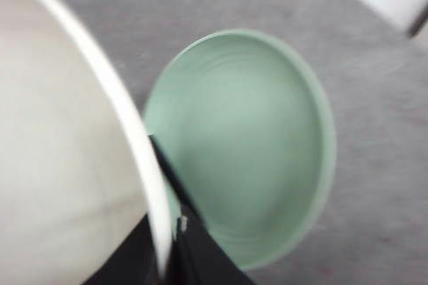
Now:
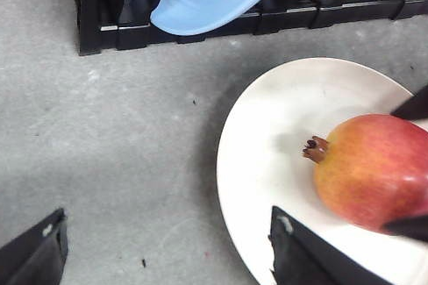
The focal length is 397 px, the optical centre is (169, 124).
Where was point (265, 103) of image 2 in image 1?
out of view
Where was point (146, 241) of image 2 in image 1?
out of view
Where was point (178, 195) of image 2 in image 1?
out of view
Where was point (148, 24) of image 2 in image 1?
out of view
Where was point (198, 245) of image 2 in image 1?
out of view
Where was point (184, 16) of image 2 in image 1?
out of view
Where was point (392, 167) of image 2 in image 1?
out of view
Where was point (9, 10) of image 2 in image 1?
out of view
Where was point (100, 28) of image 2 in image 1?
out of view
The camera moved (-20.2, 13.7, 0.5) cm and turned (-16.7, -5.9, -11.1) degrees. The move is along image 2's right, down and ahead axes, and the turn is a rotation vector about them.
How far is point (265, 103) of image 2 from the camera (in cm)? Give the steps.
Same point in image 1: out of view, so can't triangulate
Estimated depth ≈ 31.1 cm
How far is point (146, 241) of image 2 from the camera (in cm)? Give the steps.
Same point in image 1: out of view, so can't triangulate
Estimated depth ≈ 26.9 cm
